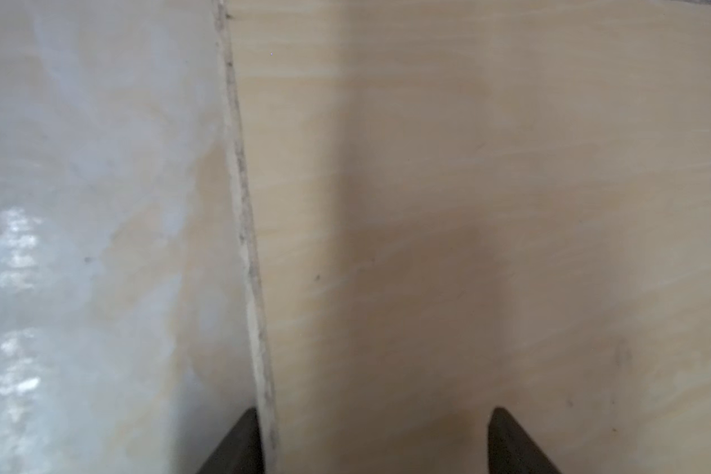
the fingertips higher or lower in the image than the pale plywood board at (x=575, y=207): Lower.
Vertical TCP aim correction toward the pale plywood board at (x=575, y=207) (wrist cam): Up.
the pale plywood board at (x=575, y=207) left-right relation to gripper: Right.
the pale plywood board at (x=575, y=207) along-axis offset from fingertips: 58 millimetres.
